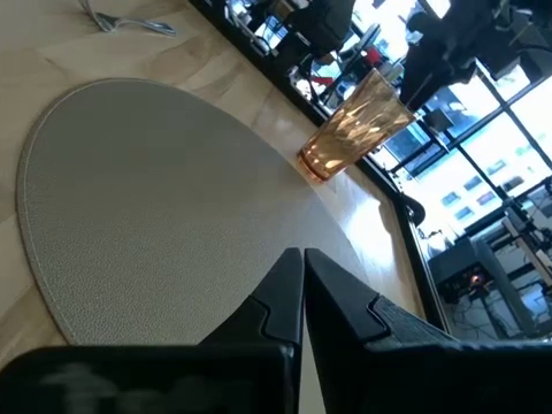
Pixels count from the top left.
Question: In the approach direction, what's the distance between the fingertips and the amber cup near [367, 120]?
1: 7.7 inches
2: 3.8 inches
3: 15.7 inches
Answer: 3

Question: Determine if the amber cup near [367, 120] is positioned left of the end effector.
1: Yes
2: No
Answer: 2

